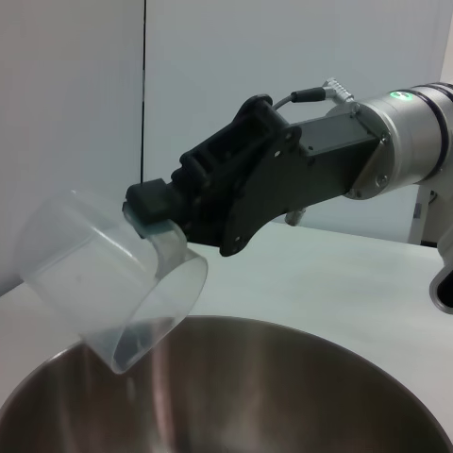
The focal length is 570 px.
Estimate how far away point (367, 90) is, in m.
0.755
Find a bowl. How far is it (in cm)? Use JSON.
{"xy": [276, 377], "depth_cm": 37.4}
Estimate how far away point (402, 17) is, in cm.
71.5
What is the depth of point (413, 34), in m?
0.717
